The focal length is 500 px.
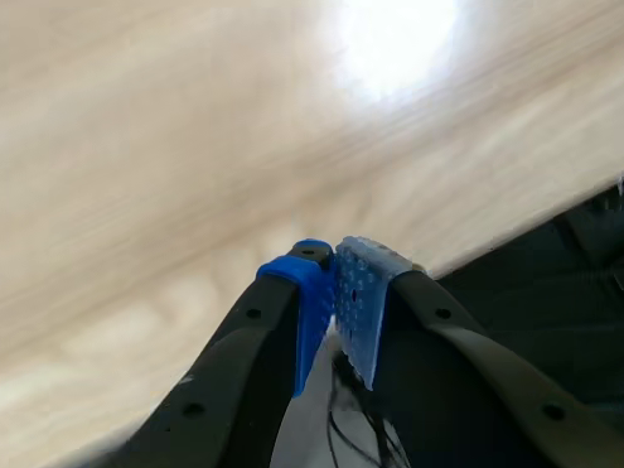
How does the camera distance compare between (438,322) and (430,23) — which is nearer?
(438,322)

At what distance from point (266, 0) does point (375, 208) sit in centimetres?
8.4

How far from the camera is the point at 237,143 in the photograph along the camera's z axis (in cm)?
16.8

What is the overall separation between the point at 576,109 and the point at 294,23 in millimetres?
100

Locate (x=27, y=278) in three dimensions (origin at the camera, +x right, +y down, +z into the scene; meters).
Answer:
(-0.096, 0.015, 0.163)

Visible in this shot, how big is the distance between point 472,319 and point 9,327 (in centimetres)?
14.8

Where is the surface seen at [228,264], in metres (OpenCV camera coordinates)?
(-0.027, 0.010, 0.161)

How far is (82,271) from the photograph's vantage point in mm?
162

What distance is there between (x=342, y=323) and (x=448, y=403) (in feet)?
0.155

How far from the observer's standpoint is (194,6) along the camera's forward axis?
0.580 feet

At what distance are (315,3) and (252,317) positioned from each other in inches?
5.05

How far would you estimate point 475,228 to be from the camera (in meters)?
0.161

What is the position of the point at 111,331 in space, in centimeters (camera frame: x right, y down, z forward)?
(-6.5, 3.2, 15.9)

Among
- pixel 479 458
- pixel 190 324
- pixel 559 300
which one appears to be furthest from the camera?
pixel 559 300

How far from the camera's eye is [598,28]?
170 mm

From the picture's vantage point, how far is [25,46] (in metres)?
0.176

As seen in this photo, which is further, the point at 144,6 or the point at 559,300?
the point at 559,300

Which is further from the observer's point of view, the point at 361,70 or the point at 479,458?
the point at 361,70

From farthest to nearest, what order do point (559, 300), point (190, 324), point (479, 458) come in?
point (559, 300) > point (190, 324) > point (479, 458)

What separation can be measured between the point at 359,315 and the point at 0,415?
0.126 metres

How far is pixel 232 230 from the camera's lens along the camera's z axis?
16.3 centimetres

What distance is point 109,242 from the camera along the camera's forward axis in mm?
164

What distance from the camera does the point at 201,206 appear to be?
0.541 feet
